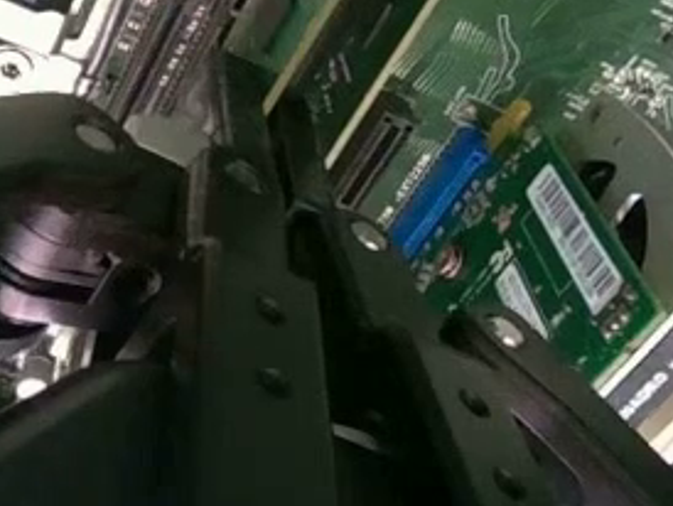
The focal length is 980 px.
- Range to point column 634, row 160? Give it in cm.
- Estimated at 16.6 cm.
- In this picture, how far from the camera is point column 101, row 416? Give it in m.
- 0.080 m, roughly.
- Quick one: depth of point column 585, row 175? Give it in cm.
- Roughly 17.7 cm.
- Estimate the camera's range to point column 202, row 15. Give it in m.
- I'd say 0.182 m.
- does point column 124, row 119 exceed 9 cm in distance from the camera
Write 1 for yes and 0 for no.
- 1
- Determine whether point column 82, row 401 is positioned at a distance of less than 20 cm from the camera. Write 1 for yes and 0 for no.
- 1
